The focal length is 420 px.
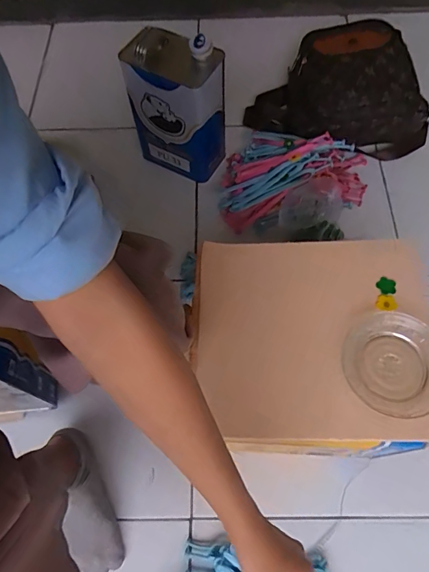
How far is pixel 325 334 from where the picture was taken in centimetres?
49.0

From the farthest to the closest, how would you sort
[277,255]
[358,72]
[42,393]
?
[358,72] > [42,393] > [277,255]

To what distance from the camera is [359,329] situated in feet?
1.57

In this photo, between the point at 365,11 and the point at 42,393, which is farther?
the point at 365,11

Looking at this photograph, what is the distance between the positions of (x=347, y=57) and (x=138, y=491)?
866 millimetres

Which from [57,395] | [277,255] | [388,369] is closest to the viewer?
[388,369]

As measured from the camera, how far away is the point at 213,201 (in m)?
0.85

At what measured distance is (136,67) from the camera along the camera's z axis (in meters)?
0.69

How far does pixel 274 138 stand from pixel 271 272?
1.341 feet

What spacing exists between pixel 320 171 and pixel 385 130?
0.493 ft

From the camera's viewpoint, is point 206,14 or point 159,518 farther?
point 206,14

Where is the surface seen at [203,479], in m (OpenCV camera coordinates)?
(-0.008, 0.151, 0.326)

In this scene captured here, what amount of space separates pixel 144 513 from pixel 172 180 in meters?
0.62

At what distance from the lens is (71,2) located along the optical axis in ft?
3.50

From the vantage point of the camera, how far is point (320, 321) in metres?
0.50

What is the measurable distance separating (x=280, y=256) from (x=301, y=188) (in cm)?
32.1

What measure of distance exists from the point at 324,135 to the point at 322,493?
1.971 ft

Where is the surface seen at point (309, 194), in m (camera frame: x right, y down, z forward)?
(0.182, -0.174, 0.799)

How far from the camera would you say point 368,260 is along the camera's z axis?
1.692 feet

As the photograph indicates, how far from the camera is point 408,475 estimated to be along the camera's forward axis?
637mm

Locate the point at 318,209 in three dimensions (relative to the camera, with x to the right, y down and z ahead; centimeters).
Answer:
(19.0, -14.1, 76.4)

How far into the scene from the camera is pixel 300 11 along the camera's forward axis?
1038mm

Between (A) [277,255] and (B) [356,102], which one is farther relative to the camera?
(B) [356,102]
